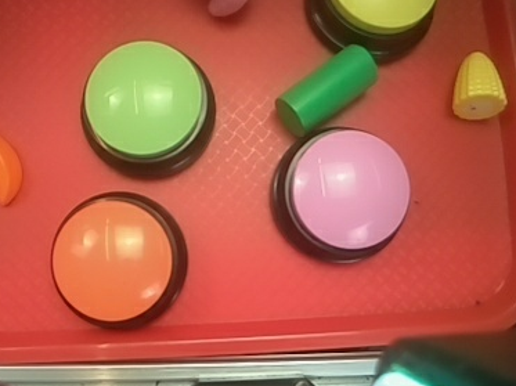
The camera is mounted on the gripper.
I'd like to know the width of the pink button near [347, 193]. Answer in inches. The pink button near [347, 193]: about 2.9 inches.
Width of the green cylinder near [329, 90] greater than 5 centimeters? nope
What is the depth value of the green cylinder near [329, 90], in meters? About 0.280 meters from the camera.
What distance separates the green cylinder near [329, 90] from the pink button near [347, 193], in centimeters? Around 6.5 centimeters, point to point.
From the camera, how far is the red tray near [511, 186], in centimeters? 30.2 centimeters or so.
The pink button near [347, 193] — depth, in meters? It's 0.274 meters away.
